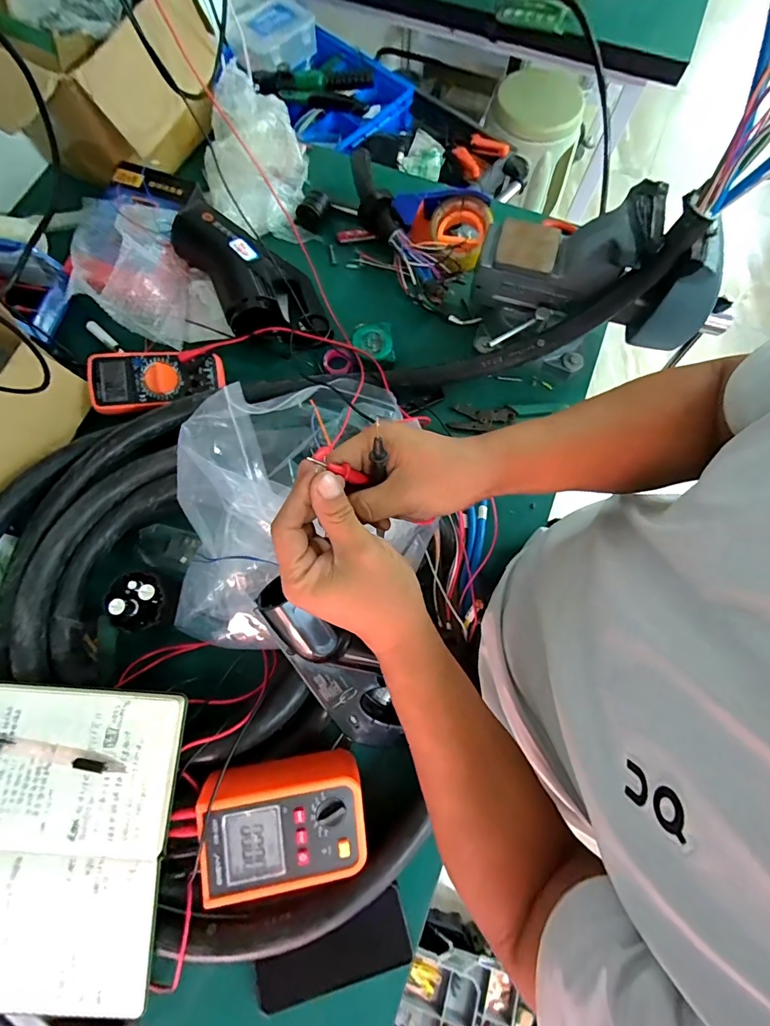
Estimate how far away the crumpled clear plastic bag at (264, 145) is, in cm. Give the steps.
Edges: (232, 61), (294, 242)
Real span ≈ 31.6 cm
Span in the image = √((294 − 232)² + (242 − 61)²) = 191 px
Focal length ≈ 420 px
Distance from the camera = focal length × real span / span in the image = 420 × 31.6 / 191 = 69.5 cm
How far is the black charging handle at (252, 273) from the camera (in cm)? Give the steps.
Edges: (175, 215), (330, 337)
Real span ≈ 29.0 cm
Span in the image = √((330 − 175)² + (337 − 215)²) = 197 px
Distance from the camera = focal length × real span / span in the image = 420 × 29.0 / 197 = 61.8 cm
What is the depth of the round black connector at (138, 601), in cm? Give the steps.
Edges: (104, 601), (165, 601)
Real span ≈ 7.2 cm
Span in the image = 165 − 104 = 61 px
Distance from the camera = focal length × real span / span in the image = 420 × 7.2 / 61 = 49.6 cm
